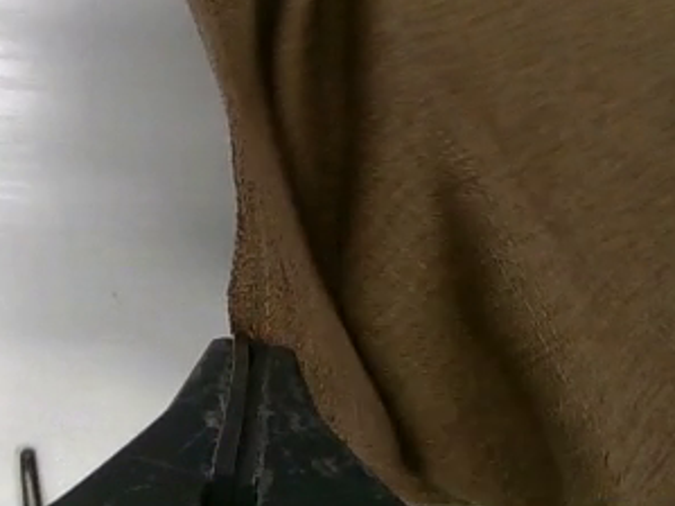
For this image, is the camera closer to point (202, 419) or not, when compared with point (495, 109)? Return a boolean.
true
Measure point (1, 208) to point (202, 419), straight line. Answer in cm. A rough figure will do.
15
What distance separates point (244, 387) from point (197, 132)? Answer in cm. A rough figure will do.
14
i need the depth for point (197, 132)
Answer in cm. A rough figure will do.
25
